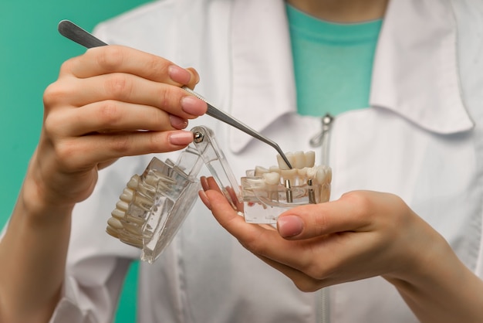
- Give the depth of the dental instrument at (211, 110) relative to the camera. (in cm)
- Around 53.6 cm.
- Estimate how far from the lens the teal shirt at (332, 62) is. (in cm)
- It's about 70.4 cm away.
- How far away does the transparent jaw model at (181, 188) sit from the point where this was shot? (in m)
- I'd say 0.573 m.
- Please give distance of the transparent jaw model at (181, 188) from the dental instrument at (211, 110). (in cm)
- Just about 5.9 cm.
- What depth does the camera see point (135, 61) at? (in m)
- It's about 0.530 m away.
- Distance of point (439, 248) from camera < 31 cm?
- no
